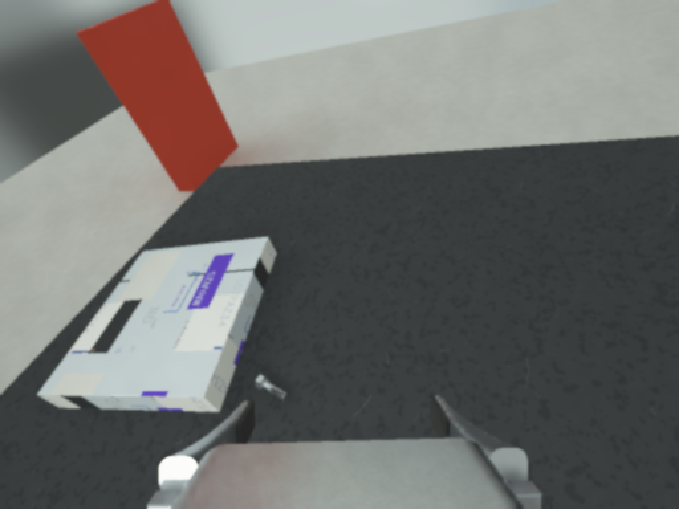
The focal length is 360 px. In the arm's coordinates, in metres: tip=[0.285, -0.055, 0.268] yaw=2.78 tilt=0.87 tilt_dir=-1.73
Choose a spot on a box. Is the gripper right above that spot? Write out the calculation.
Box: pixel (167, 332)
Where the gripper would land, going straight down: below the picture
Gap right in the picture ≈ -0.239 m
Gap up in the picture ≈ 0.183 m
Picture right, in the arm's axes = (cos(yaw), sin(yaw)) = (cos(2.78), sin(2.78)) = (-0.935, 0.354)
Picture up, in the arm's axes = (-sin(yaw), cos(yaw)) = (-0.354, -0.935)
Move = gap right × picture right + gap up × picture up = -0.239 × (-0.935, 0.354) + 0.183 × (-0.354, -0.935) = (0.159, -0.256) m
Goal = tip + move = (0.285, -0.055) + (0.159, -0.256) = (0.444, -0.311) m
Length of the move = √(0.159² + (-0.256)²) = 0.301 m
Lined up (within 0.02 m)? 0.301 ≥ 0.02, so no
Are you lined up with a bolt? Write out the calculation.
Bolt: pixel (271, 387)
Where the gripper would land, going straight down: below the picture
Gap right in the picture ≈ -0.112 m
Gap up in the picture ≈ 0.109 m
Picture right, in the arm's axes = (cos(yaw), sin(yaw)) = (cos(2.78), sin(2.78)) = (-0.935, 0.354)
Picture up, in the arm's axes = (-sin(yaw), cos(yaw)) = (-0.354, -0.935)
Move = gap right × picture right + gap up × picture up = -0.112 × (-0.935, 0.354) + 0.109 × (-0.354, -0.935) = (0.066, -0.142) m
Goal = tip + move = (0.285, -0.055) + (0.066, -0.142) = (0.351, -0.197) m
Length of the move = √(0.066² + (-0.142)²) = 0.157 m
Lined up (within 0.02 m)? 0.157 ≥ 0.02, so no
